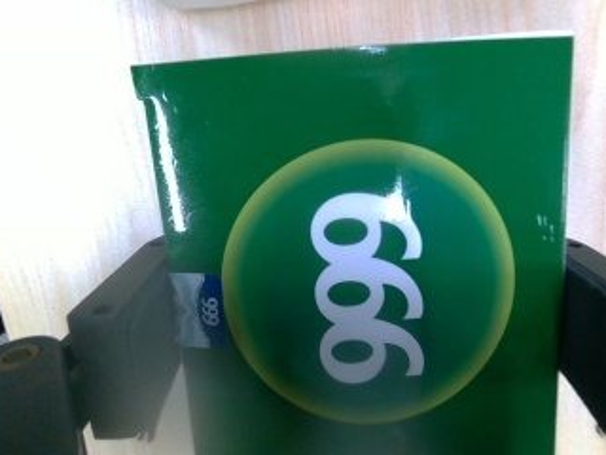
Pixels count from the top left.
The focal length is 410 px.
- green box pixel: <366, 256>
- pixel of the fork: not in this picture
